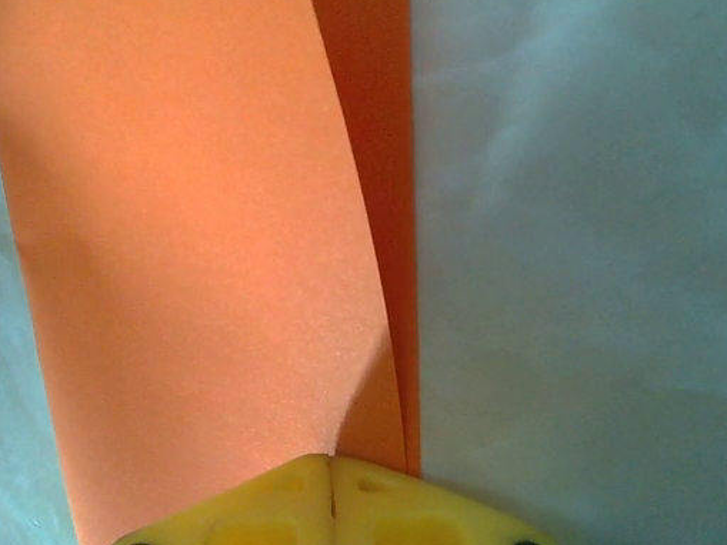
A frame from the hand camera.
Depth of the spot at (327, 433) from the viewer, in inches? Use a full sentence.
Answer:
The range from the camera to the spot at (327, 433) is 3.3in.
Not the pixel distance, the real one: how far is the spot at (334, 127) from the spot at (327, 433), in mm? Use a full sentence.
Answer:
The real-world distance between the spot at (334, 127) and the spot at (327, 433) is approximately 45mm.
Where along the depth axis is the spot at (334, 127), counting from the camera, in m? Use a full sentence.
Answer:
From where the picture was taken, the spot at (334, 127) is about 0.067m away.
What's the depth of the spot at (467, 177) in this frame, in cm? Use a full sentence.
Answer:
Relative to the camera, the spot at (467, 177) sits at a depth of 6.1cm.
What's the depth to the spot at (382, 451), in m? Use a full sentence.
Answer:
The z-distance from the camera to the spot at (382, 451) is 0.080m.
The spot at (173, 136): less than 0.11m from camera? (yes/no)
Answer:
yes
